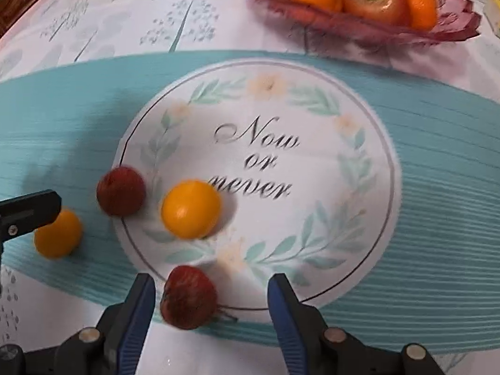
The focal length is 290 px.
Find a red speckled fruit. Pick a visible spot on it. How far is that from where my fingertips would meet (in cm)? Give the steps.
Where the fingertips would meet: at (213, 284), depth ≈ 12.9 cm
Red speckled fruit: at (190, 296), depth ≈ 13.1 cm
Forward = object depth − fingertip depth = 13.1 − 12.9 = 0.2 cm
Right of the fingertips ≈ -1.1 cm
Down from the fingertips ≈ 0.7 cm
Total distance = √(forward² + right² + down²) = √(0.2² + (-1.1)² + 0.7²) = 1.3 cm
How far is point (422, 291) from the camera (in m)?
0.13
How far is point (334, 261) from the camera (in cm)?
15.3
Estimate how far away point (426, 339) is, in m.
0.12
